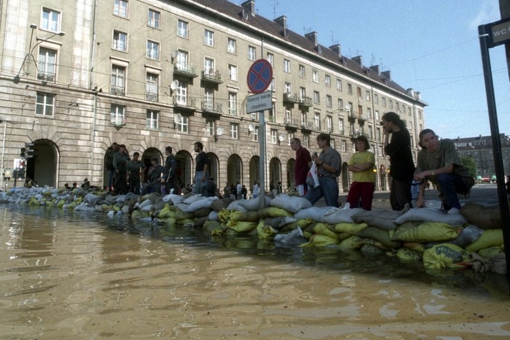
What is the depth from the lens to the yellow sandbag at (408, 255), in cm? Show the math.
Edge pixels: (395, 253), (421, 257)
Real span parallel to the image plane ≈ 29.3 cm
Apparent span = √((421 - 395)² + (257 - 253)²) = 26 px
Focal length ≈ 370 px
Distance = focal length · real span / apparent span = 370 · 29.3 / 26 = 417.0 cm
